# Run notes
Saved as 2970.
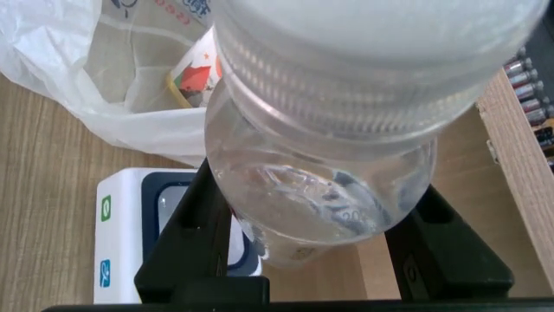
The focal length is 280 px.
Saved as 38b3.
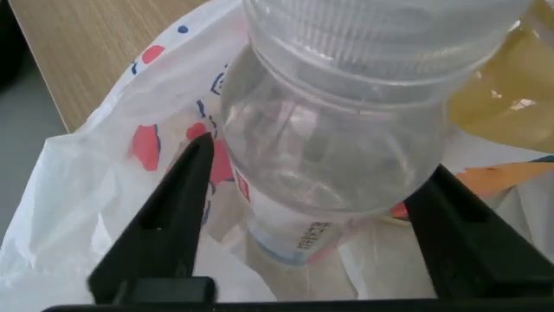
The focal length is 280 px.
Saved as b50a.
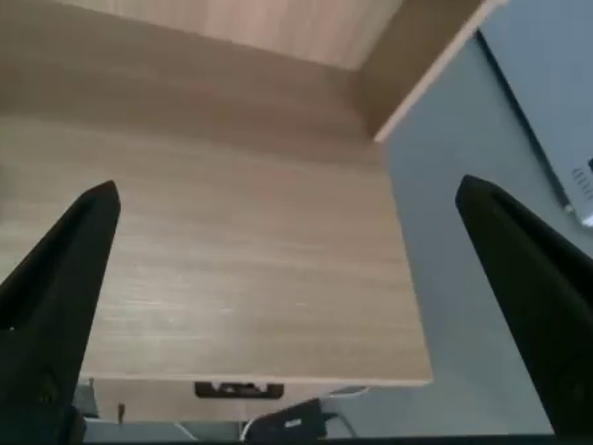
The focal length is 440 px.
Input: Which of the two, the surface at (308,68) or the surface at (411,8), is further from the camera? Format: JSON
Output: {"result": "surface at (308,68)"}
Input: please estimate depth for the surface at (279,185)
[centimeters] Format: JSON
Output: {"result_cm": 54}
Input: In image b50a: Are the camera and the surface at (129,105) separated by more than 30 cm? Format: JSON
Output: {"result": true}
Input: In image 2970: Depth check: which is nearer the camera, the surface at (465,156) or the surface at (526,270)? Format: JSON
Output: {"result": "surface at (526,270)"}
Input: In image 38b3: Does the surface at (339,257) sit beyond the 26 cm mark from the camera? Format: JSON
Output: {"result": false}
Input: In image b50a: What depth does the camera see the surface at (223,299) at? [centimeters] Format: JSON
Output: {"result_cm": 44}
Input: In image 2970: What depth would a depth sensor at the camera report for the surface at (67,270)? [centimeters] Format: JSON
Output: {"result_cm": 20}
